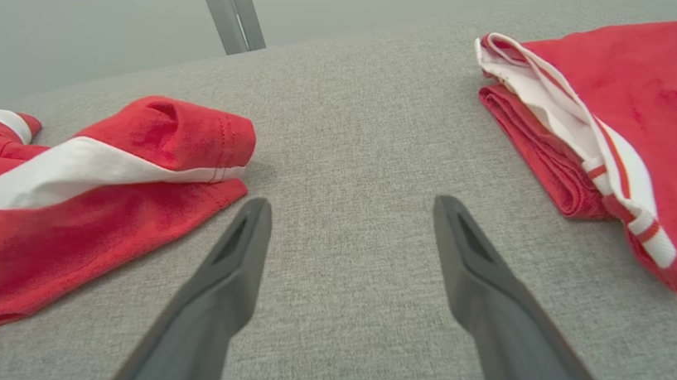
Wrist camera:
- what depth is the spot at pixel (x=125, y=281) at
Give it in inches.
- Depth: 7.8 in.
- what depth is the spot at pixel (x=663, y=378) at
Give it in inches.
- Depth: 5.4 in.
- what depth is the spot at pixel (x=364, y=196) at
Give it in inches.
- Depth: 8.4 in.
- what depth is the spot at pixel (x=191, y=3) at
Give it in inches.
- Depth: 24.8 in.
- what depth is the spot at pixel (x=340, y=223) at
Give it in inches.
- Depth: 8.0 in.
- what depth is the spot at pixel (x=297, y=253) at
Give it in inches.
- Depth: 7.6 in.
